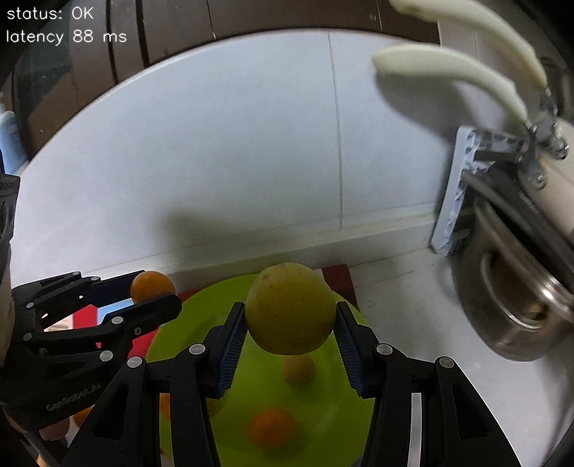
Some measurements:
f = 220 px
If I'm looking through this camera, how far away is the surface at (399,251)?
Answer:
approx. 25.4 centimeters
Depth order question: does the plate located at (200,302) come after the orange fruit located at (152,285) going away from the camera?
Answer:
yep
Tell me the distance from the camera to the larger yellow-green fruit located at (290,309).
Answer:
approx. 9.1 centimeters
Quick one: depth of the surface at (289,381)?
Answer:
approx. 15.5 centimeters
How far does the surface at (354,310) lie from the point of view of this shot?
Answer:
approx. 18.7 centimeters
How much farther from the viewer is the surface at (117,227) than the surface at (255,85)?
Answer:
approx. 5.7 centimeters
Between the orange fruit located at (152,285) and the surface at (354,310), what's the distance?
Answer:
approx. 16.6 centimeters
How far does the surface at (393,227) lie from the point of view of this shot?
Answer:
approx. 23.2 centimeters
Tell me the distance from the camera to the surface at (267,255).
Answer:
approx. 22.9 centimeters
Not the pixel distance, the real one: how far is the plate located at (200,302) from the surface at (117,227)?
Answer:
approx. 12.9 centimeters
